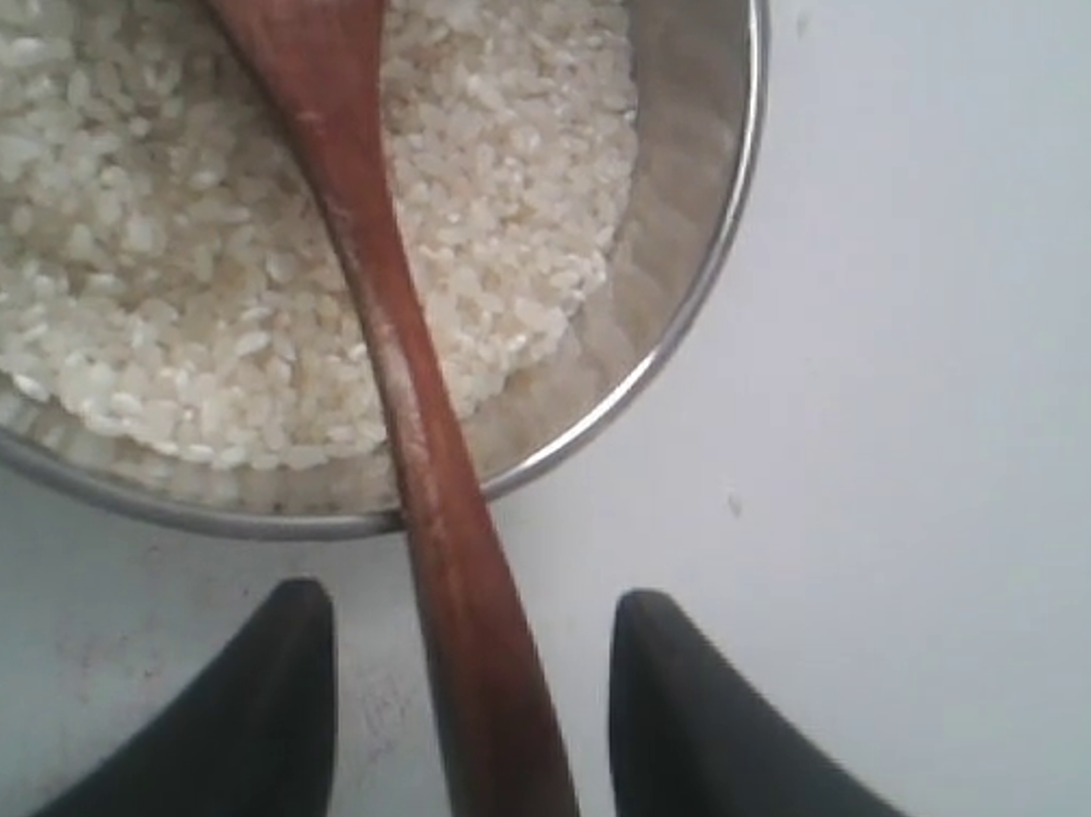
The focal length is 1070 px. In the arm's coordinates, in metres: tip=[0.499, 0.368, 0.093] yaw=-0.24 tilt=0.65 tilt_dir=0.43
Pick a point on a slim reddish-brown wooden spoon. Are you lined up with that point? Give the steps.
Slim reddish-brown wooden spoon: at (302, 5)
Where the gripper would land if lowered straight down: (485, 697)
Error right in the picture ≈ -0.014 m
Error up in the picture ≈ 0.084 m
Picture right, in the arm's axes = (cos(yaw), sin(yaw)) = (cos(-0.24), sin(-0.24)) = (0.971, -0.238)
Picture up, in the arm's axes = (-sin(yaw), cos(yaw)) = (0.238, 0.971)
Move = error right × picture right + error up × picture up = -0.014 × (0.971, -0.238) + 0.084 × (0.238, 0.971) = (0.006, 0.085) m
New position = tip + move = (0.499, 0.368) + (0.006, 0.085) = (0.505, 0.453) m
Length of the move = √(0.006² + 0.085²) = 0.085 m
Lined up (within 0.02 m)? 0.085 ≥ 0.02, so no
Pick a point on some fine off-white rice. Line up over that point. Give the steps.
Fine off-white rice: at (81, 202)
Where the gripper would land if lowered straight down: (485, 697)
Error right in the picture ≈ -0.039 m
Error up in the picture ≈ 0.057 m
Picture right, in the arm's axes = (cos(yaw), sin(yaw)) = (cos(-0.24), sin(-0.24)) = (0.971, -0.238)
Picture up, in the arm's axes = (-sin(yaw), cos(yaw)) = (0.238, 0.971)
Move = error right × picture right + error up × picture up = -0.039 × (0.971, -0.238) + 0.057 × (0.238, 0.971) = (-0.024, 0.065) m
New position = tip + move = (0.499, 0.368) + (-0.024, 0.065) = (0.475, 0.433) m
Length of the move = √((-0.024)² + 0.065²) = 0.069 m
Lined up already (within 0.02 m)? 0.069 ≥ 0.02, so no
